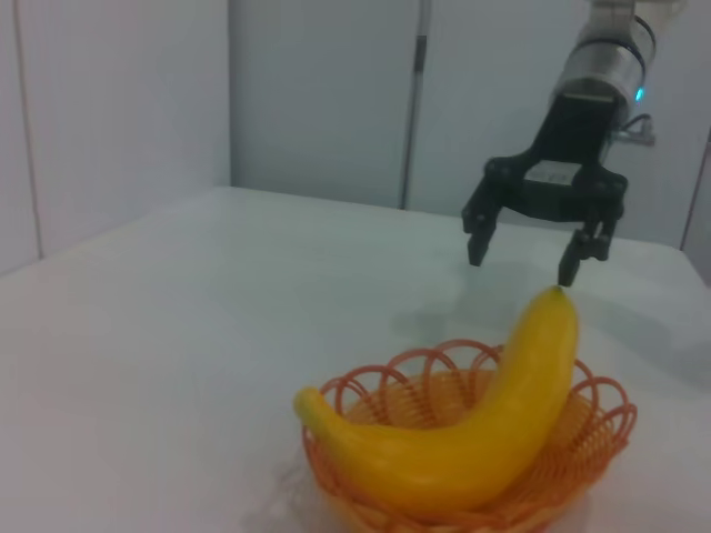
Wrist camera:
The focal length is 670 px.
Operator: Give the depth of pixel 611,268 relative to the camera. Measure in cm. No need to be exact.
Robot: approx. 69 cm
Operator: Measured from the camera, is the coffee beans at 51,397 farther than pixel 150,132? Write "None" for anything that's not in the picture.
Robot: None
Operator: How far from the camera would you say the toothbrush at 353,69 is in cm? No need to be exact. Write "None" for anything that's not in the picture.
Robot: None
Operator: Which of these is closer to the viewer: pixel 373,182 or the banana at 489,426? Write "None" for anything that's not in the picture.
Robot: the banana at 489,426
